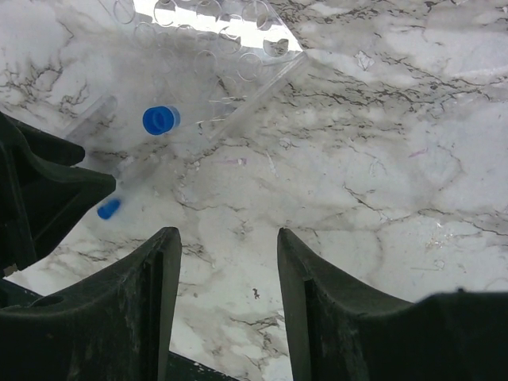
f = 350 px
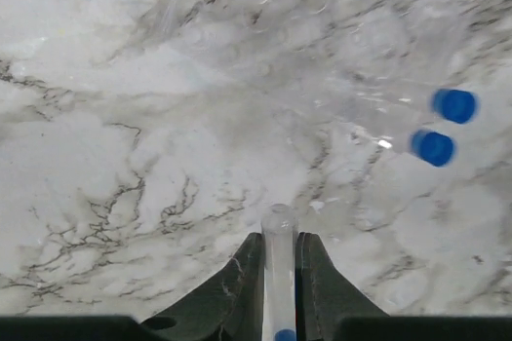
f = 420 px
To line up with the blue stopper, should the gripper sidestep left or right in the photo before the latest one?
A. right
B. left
B
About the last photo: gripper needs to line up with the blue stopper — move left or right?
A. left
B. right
B
